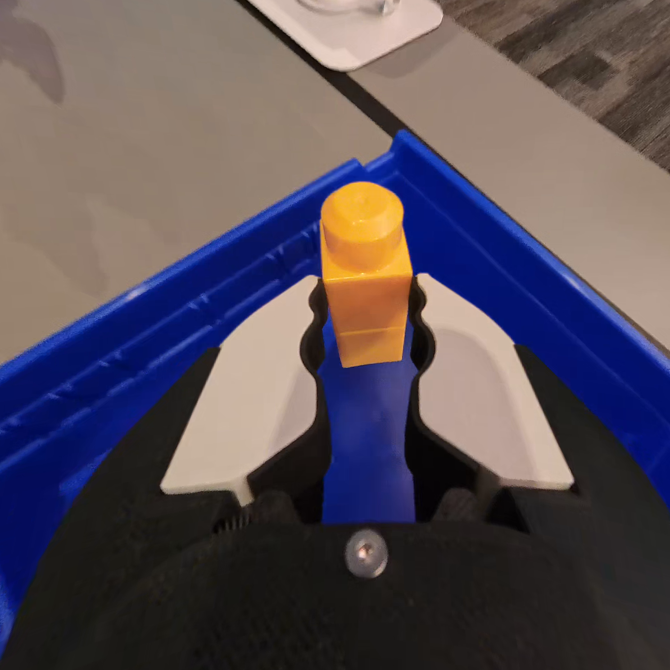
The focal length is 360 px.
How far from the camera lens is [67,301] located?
0.924 feet

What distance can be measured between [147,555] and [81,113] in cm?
41.6

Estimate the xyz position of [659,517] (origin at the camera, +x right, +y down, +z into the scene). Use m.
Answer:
(0.052, 0.029, 0.056)

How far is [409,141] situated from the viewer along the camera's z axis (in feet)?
0.620

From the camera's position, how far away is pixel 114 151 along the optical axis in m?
0.323

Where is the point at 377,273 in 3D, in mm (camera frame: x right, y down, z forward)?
(15, -22, 123)

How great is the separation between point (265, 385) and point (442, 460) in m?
0.042

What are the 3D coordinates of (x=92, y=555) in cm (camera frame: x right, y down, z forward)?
(-3.5, 3.2, 6.1)

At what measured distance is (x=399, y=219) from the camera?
112 millimetres

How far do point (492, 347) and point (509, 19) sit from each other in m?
2.100

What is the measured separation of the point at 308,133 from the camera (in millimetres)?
324

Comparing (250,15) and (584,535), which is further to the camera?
(250,15)

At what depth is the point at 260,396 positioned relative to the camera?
0.084 metres

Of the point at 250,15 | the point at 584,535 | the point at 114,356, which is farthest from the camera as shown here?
the point at 250,15

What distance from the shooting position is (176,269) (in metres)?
0.170

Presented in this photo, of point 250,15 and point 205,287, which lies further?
point 250,15

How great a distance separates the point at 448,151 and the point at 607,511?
0.330 metres

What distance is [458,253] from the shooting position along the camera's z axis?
0.700 ft

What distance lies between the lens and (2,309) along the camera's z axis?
0.924ft

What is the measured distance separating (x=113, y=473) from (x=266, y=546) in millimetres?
34

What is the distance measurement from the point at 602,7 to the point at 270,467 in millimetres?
2451

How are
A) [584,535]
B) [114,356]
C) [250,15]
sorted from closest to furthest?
[584,535] → [114,356] → [250,15]
